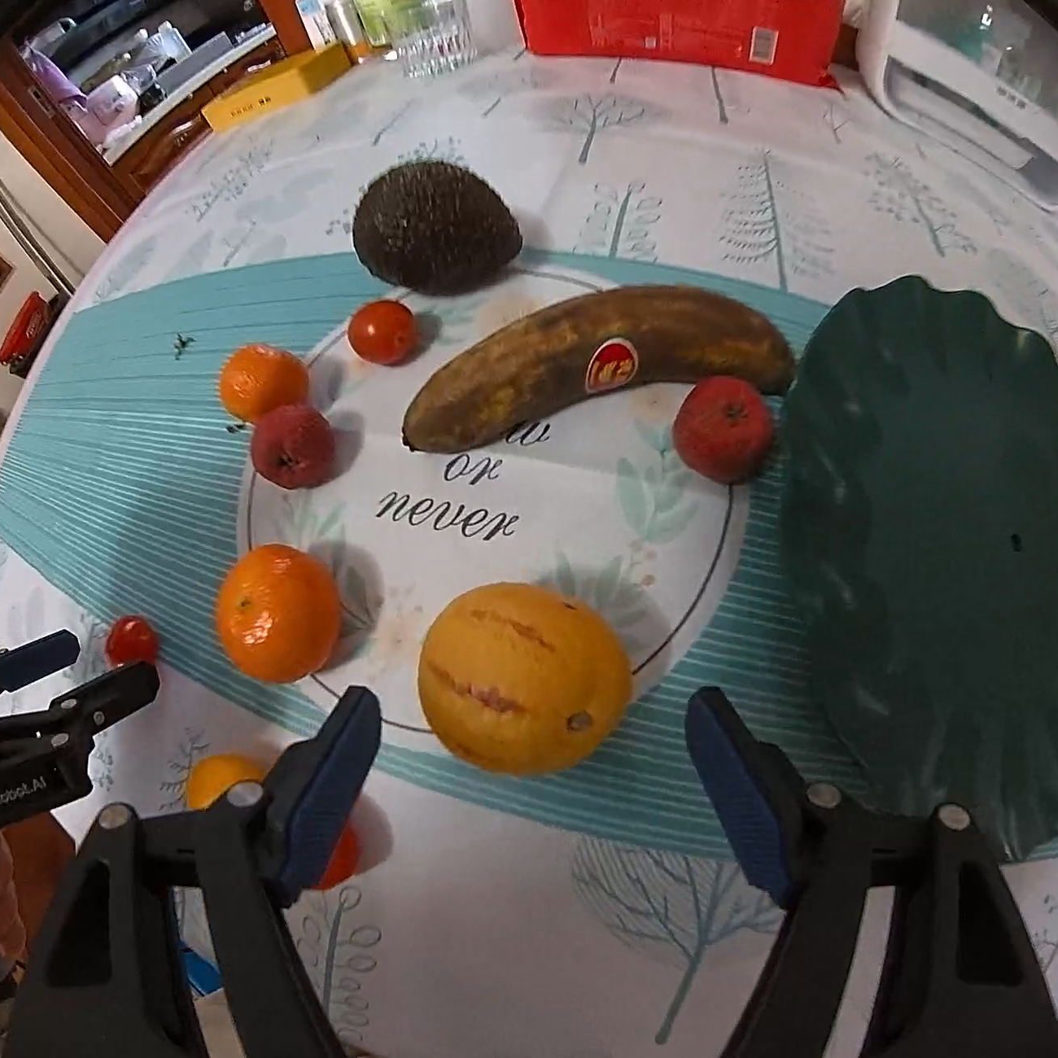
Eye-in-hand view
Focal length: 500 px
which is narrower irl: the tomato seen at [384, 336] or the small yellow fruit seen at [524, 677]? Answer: tomato
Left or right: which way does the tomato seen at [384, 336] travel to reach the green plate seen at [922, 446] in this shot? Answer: right
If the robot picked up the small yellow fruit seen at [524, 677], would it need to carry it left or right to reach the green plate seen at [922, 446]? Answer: right
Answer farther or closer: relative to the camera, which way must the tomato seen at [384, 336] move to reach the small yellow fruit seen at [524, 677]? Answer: closer
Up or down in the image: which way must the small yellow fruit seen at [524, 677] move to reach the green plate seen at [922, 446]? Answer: up
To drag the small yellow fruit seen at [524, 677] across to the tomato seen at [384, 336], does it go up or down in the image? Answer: up
